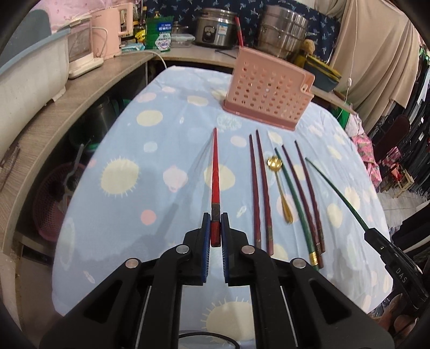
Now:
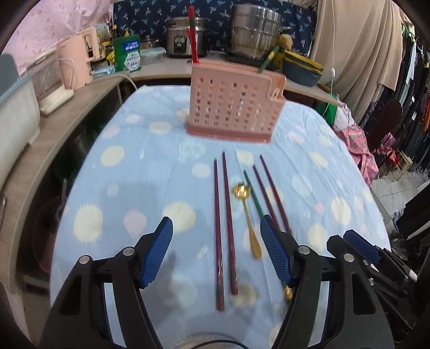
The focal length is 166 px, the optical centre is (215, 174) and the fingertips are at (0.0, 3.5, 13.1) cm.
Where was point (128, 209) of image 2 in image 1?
[167, 166]
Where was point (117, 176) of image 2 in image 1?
[154, 136]
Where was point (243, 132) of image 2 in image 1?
[273, 117]
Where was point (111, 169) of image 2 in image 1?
[148, 129]
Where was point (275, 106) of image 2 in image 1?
[304, 99]
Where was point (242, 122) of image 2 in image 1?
[275, 107]
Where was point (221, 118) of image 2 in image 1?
[257, 101]
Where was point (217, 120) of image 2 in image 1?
[253, 101]
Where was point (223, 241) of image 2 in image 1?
[260, 204]
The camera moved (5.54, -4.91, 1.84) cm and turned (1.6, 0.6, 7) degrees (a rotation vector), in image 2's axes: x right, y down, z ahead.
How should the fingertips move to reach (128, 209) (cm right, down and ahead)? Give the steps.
Match in image 1: (167, 166)
Lens distortion: too large to triangulate
Estimated depth ≈ 21.5 cm
Right of the camera ≈ -12.8 cm
Down from the camera ≈ 5.2 cm
Offset = (right, down, depth) - fingertips = (-12.8, 5.2, 21.5) - (0.0, 3.5, 13.1) = (-12.8, 1.7, 8.4) cm
Between the fingers? no
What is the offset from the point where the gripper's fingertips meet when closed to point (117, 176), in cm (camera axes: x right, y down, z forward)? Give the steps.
Match in image 1: (154, 136)
Lens distortion: too large to triangulate
Estimated depth ≈ 24.7 cm
Right of the camera ≈ -16.8 cm
Down from the camera ≈ 0.4 cm
Offset = (right, down, depth) - fingertips = (-16.8, 0.4, 24.7) - (0.0, 3.5, 13.1) = (-16.8, -3.1, 11.6) cm
Between the fingers? no
